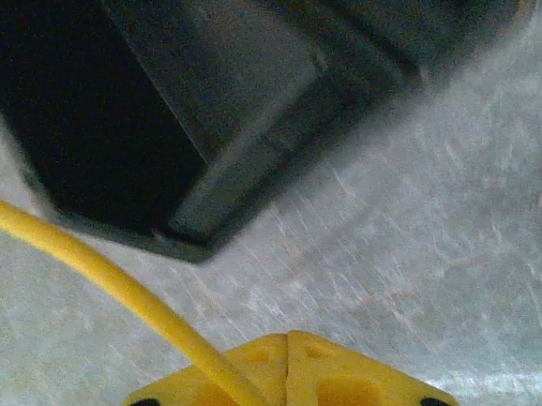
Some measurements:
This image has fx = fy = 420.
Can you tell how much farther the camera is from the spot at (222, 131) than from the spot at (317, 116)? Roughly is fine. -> From the camera, the spot at (222, 131) is more distant than the spot at (317, 116) by 7 cm.
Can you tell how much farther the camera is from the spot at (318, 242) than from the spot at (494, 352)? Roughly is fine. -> From the camera, the spot at (318, 242) is more distant than the spot at (494, 352) by 3 cm.
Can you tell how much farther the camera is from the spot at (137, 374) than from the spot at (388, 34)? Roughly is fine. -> From the camera, the spot at (137, 374) is more distant than the spot at (388, 34) by 21 cm.
